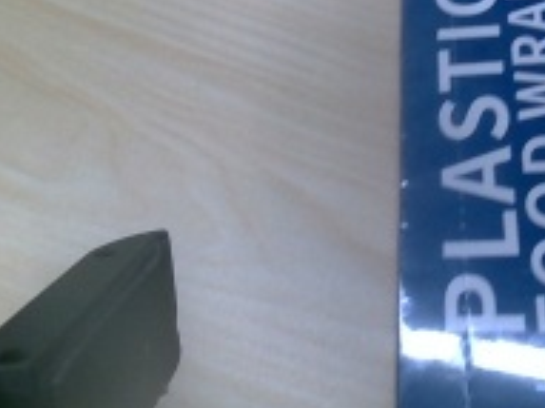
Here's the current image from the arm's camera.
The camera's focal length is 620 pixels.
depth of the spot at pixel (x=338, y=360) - 15.5 centimeters
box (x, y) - (x=532, y=266)
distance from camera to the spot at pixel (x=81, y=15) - 22.8 centimeters
